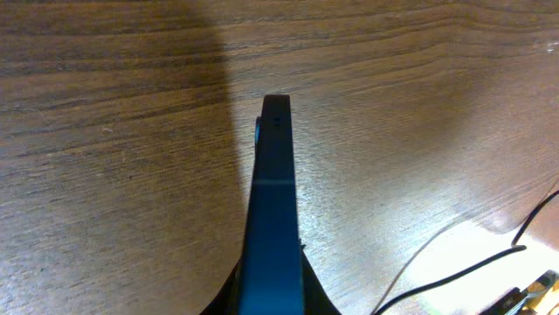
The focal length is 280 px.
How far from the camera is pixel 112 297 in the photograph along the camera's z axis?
0.12 metres

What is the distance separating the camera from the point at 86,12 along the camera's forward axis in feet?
0.24

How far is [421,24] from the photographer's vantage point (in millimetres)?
131

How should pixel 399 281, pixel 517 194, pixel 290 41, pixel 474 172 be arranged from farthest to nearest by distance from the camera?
1. pixel 517 194
2. pixel 399 281
3. pixel 474 172
4. pixel 290 41

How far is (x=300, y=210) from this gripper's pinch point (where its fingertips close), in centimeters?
5.3

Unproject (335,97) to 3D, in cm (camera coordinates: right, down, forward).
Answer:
(2.5, -2.7, 12.6)

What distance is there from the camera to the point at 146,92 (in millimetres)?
88

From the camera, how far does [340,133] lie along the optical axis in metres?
0.14

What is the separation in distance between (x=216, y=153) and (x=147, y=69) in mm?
38

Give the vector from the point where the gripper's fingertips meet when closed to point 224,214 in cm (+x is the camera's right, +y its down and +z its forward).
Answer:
(-2.3, -0.9, 2.9)

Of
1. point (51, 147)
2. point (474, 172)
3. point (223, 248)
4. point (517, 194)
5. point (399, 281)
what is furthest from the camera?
point (517, 194)

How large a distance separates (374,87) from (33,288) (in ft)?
0.52

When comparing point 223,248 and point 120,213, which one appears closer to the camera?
point 120,213

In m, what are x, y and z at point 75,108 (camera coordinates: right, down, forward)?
(-0.059, -0.014, 0.081)

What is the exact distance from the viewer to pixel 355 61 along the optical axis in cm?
12.2

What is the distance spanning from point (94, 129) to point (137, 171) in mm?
19

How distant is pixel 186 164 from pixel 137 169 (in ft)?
0.05

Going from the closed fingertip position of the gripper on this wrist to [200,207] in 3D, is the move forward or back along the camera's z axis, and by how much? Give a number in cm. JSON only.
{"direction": "forward", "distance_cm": 2.1}

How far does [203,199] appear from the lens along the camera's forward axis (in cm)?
11.5

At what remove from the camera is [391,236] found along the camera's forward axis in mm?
208

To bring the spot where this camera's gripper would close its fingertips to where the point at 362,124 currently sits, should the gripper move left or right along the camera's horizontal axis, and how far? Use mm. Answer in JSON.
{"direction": "right", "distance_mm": 42}

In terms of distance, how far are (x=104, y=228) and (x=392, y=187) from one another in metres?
0.16

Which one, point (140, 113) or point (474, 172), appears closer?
point (140, 113)

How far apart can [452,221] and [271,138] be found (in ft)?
0.81

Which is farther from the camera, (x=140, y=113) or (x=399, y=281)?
(x=399, y=281)

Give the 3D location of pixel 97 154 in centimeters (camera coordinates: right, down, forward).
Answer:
(-5.8, -0.1, 8.9)

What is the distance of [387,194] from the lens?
18.0 cm
